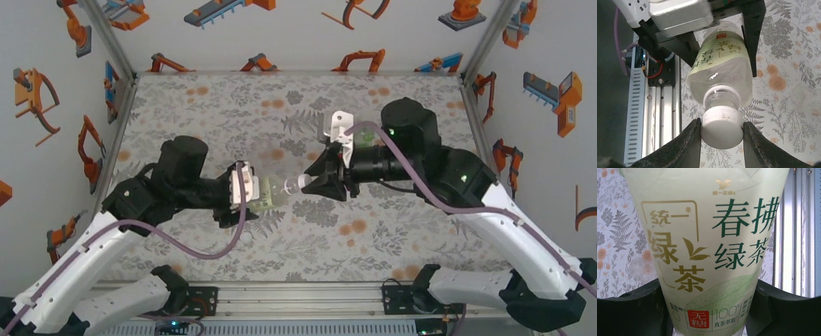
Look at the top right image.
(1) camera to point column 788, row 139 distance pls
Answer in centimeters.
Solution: It's 49.4 cm away.
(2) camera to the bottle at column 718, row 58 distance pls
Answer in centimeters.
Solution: It's 19.4 cm away.
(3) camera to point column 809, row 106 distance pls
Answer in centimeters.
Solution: It's 52.6 cm away.
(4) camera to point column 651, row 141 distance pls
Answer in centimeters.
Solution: It's 51.2 cm away.
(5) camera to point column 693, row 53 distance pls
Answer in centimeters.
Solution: It's 25.7 cm away.
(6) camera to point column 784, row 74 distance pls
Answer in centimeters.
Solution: It's 57.0 cm away.
